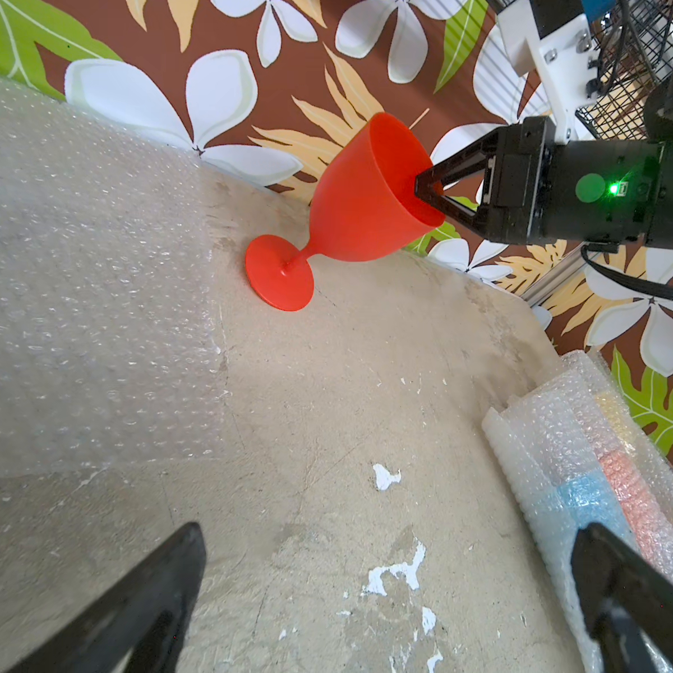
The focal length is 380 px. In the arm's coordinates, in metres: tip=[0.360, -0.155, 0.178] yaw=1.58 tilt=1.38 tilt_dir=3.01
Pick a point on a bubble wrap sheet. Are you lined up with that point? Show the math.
Bubble wrap sheet: at (37, 351)
Going straight down, the gripper lands at: (186, 667)
Offset right in the image ≈ -0.133 m
Offset up in the image ≈ 0.115 m
Image right, in the arm's axes = (cos(yaw), sin(yaw)) = (cos(1.58), sin(1.58)) = (-0.009, 1.000)
Image up, in the arm's axes = (-sin(yaw), cos(yaw)) = (-1.000, -0.009)
Move = offset right × image right + offset up × image up = -0.133 × (-0.009, 1.000) + 0.115 × (-1.000, -0.009) = (-0.114, -0.134) m
New position = tip + move = (0.360, -0.155) + (-0.114, -0.134) = (0.246, -0.289) m
Length of the move = √((-0.114)² + (-0.134)²) = 0.176 m
Lined up (within 0.02 m)? 0.176 ≥ 0.02, so no
